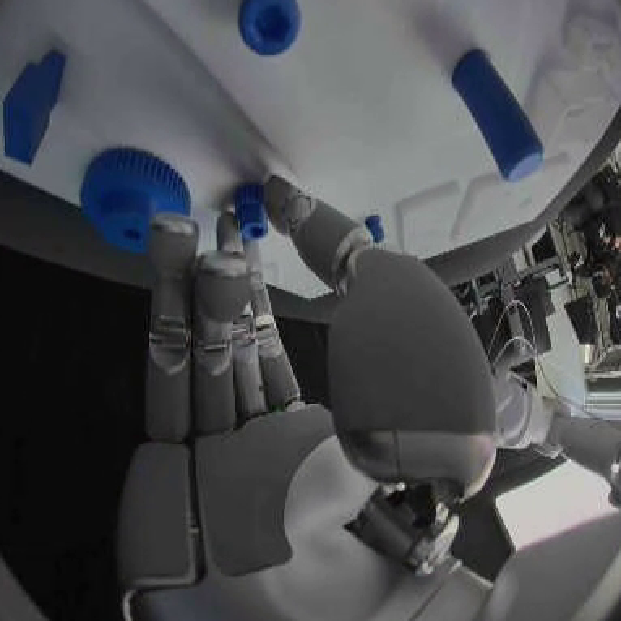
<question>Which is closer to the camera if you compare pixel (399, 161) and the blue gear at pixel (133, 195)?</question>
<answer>blue gear at pixel (133, 195)</answer>
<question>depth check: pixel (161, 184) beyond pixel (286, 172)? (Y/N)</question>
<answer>N.</answer>
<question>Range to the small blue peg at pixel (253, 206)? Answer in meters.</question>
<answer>0.105</answer>
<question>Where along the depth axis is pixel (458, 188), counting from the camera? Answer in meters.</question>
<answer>0.133</answer>
